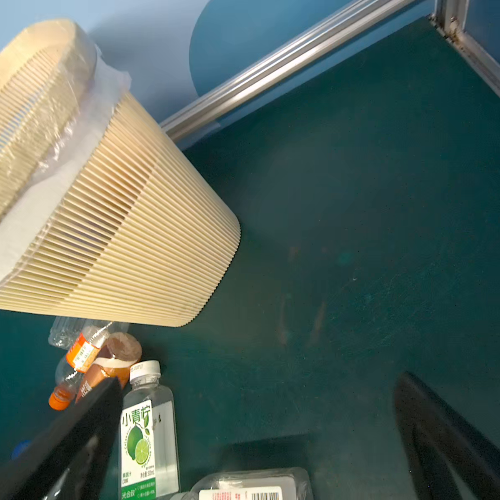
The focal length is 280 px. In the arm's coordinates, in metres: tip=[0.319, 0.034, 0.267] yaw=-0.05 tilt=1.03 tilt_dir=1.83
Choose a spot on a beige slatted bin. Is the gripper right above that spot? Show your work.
Beige slatted bin: at (127, 254)
Where the gripper would land: (355, 389)
Offset right in the picture ≈ -0.173 m
Offset up in the picture ≈ 0.112 m
Picture right, in the arm's axes = (cos(yaw), sin(yaw)) = (cos(-0.05), sin(-0.05)) = (0.999, -0.050)
Picture up, in the arm's axes = (-sin(yaw), cos(yaw)) = (0.050, 0.999)
Move = offset right × picture right + offset up × picture up = -0.173 × (0.999, -0.050) + 0.112 × (0.050, 0.999) = (-0.167, 0.121) m
Target = tip + move = (0.319, 0.034) + (-0.167, 0.121) = (0.152, 0.155) m
Distance to move = √((-0.167)² + 0.121²) = 0.206 m
Lined up (within 0.02 m)? 0.206 ≥ 0.02, so no
